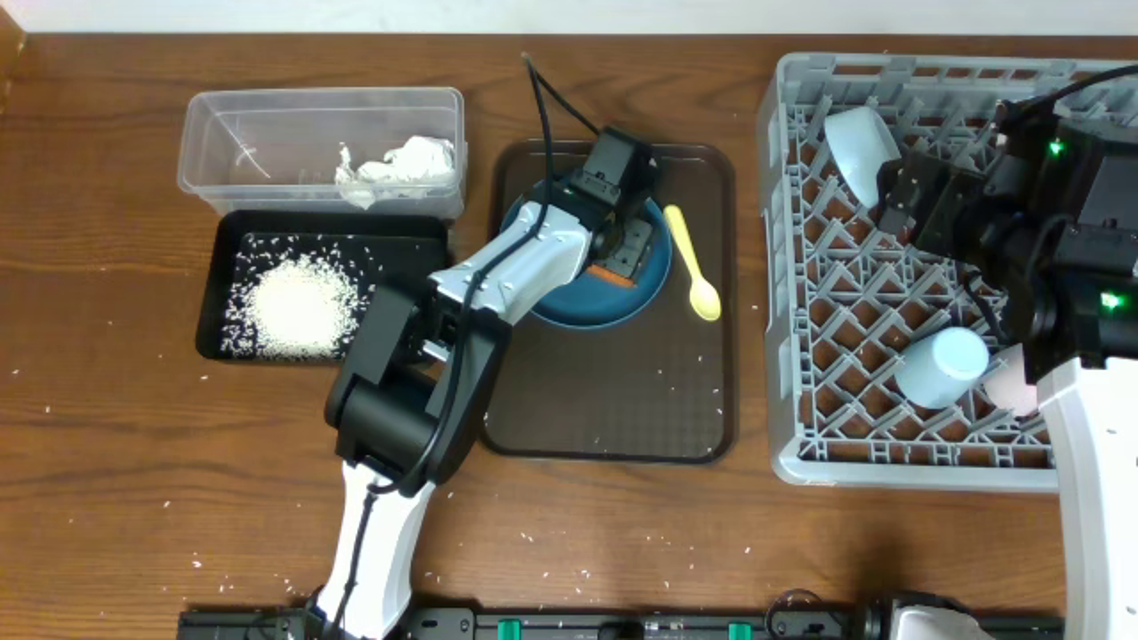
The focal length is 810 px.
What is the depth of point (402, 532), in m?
0.613
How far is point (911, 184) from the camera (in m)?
0.623
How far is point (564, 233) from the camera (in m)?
0.654
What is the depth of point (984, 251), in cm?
58.5
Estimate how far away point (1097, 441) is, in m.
0.439
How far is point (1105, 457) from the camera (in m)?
0.434
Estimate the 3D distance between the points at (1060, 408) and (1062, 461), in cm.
3.1
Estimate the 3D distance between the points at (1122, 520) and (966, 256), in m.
0.247
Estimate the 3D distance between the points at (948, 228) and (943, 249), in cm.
1.8
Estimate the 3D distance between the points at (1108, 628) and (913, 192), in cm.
33.6
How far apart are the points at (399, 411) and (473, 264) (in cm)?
12.0
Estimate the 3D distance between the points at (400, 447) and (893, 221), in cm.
41.7
